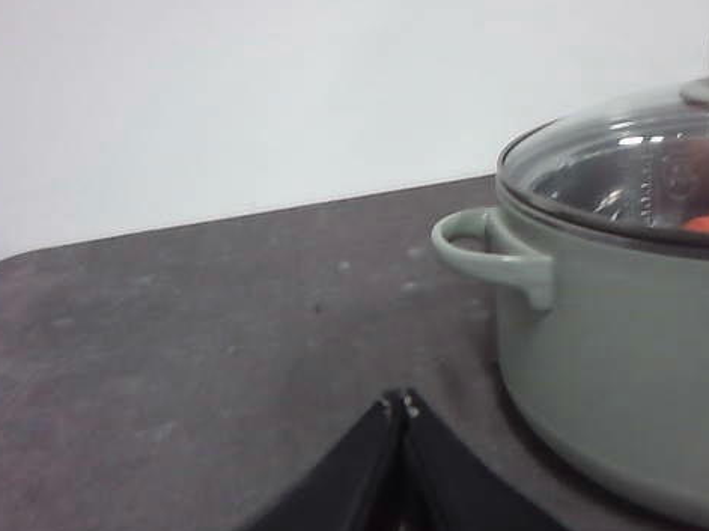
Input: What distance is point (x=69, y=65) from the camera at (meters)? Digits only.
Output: 0.736
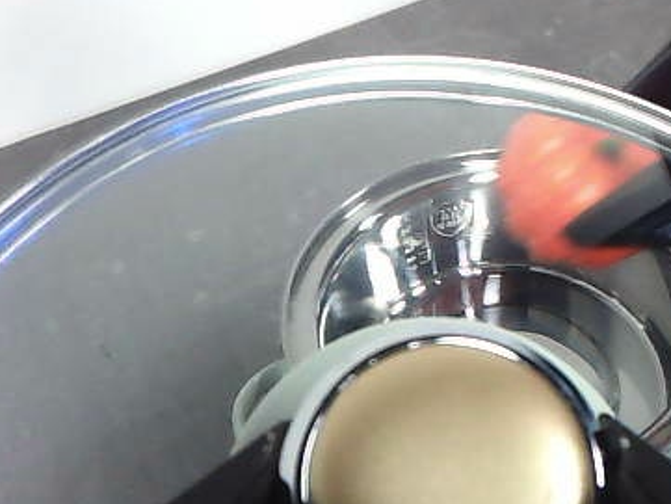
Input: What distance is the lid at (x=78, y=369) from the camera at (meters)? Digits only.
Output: 0.603
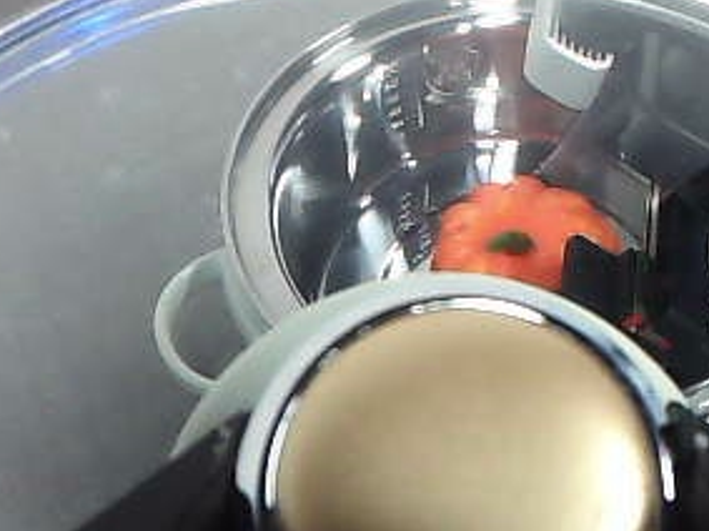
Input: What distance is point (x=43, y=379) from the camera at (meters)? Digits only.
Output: 0.579
